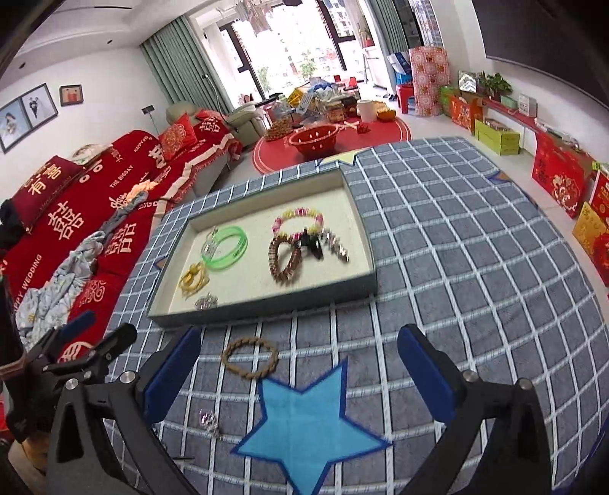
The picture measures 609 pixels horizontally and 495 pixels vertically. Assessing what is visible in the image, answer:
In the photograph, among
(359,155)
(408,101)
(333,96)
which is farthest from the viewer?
(408,101)

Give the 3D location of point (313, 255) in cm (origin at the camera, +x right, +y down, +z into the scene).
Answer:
(1.7, -0.6, 27.3)

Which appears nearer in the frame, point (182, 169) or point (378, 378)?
point (378, 378)

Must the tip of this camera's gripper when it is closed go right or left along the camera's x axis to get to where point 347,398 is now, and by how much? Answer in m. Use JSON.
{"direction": "right", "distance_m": 0.038}

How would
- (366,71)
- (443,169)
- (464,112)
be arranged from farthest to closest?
1. (366,71)
2. (464,112)
3. (443,169)

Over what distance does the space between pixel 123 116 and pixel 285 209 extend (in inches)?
105.76

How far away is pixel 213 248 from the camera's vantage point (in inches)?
13.61

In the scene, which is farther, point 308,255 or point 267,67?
point 267,67

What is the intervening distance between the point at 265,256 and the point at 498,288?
0.897 ft

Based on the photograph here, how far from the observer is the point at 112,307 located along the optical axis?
2.221 feet

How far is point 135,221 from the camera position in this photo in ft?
3.16

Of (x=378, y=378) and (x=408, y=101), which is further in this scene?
(x=408, y=101)

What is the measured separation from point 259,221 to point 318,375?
0.25 metres

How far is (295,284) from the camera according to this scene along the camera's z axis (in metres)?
0.25

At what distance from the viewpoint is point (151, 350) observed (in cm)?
25.9

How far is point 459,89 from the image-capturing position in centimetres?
137.4

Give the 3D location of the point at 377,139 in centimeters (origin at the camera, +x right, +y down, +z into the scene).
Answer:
(27.4, -41.8, 70.5)

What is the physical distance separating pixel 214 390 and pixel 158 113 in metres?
3.33

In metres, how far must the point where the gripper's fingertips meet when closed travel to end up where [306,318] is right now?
0.10

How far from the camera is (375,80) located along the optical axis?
3.02 meters

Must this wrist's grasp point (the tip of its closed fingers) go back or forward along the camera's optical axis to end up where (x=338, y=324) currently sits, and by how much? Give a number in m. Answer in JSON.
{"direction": "forward", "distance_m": 0.079}

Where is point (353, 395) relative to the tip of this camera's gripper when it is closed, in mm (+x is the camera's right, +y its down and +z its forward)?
(43, 71, 32)

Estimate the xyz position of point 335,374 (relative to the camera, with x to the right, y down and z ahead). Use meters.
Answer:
(0.031, 0.095, 0.178)

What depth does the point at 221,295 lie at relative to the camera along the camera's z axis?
280 mm

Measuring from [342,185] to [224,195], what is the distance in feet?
0.90

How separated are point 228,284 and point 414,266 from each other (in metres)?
0.22

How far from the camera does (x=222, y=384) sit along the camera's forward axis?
201mm
